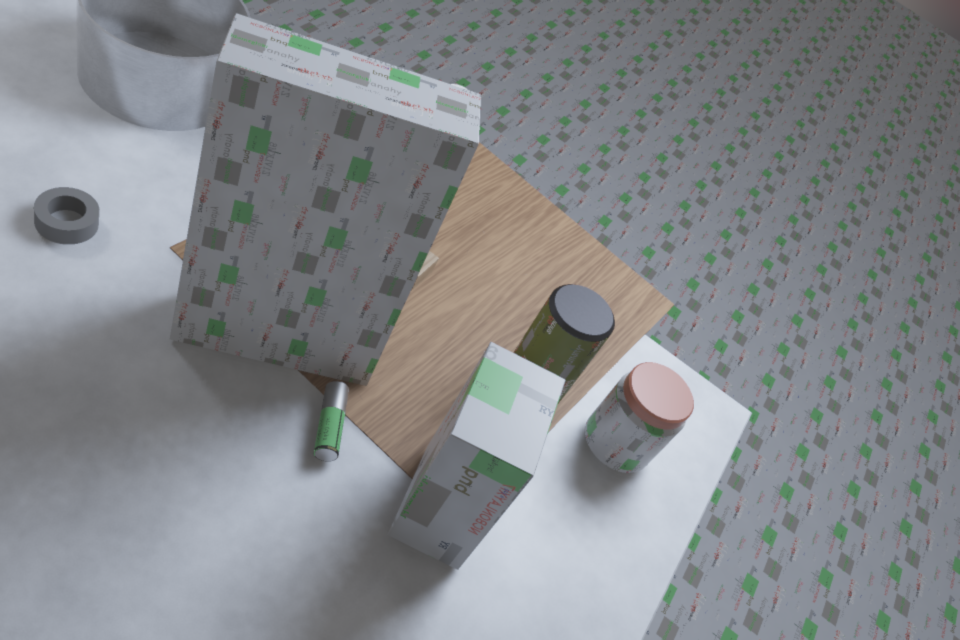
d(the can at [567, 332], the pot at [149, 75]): 19.1 inches
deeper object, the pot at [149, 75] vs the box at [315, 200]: the pot
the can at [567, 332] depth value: 30.9 inches
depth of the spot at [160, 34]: 40.2 inches
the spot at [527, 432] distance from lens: 25.3 inches
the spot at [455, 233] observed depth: 39.0 inches
